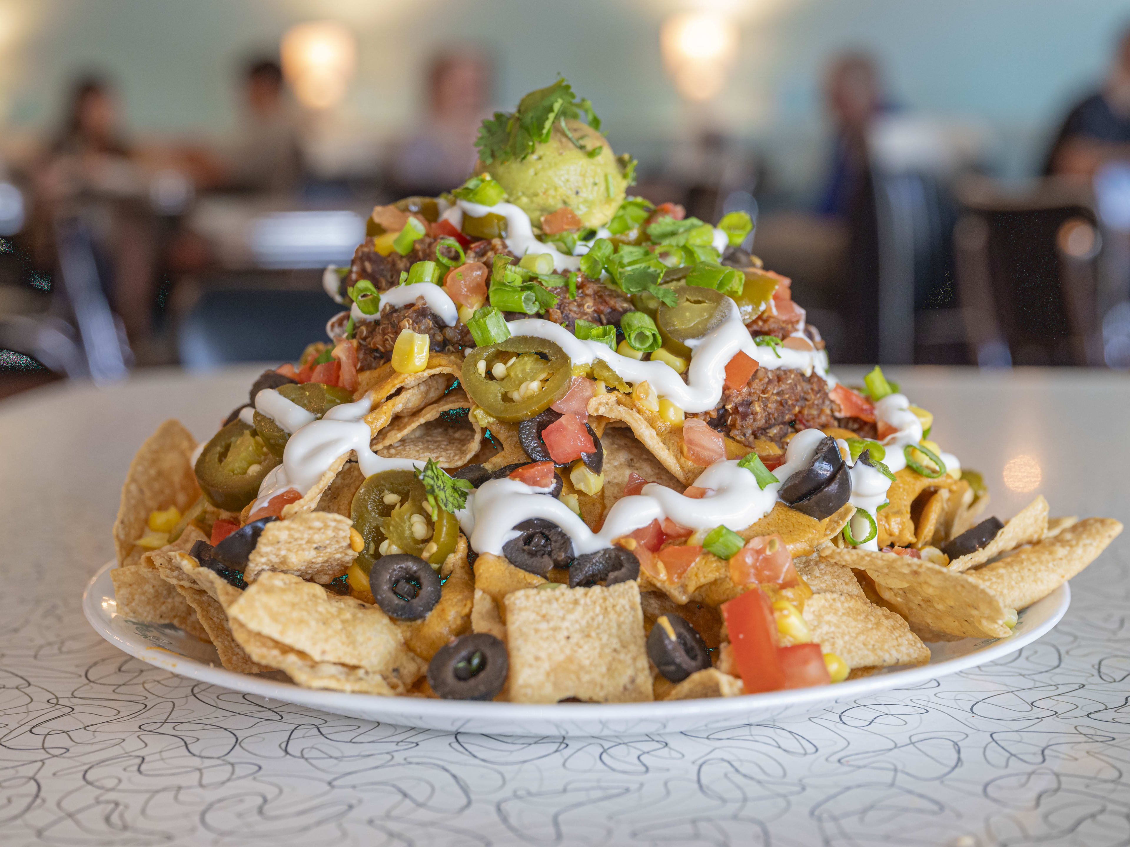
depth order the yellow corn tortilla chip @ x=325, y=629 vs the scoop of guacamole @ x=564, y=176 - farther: scoop of guacamole
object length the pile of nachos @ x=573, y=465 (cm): 28.0
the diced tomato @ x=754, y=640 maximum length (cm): 2.5
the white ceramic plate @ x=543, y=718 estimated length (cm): 22.5
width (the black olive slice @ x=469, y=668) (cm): 2.1
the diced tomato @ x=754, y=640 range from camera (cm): 39.0
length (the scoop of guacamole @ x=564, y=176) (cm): 4.8
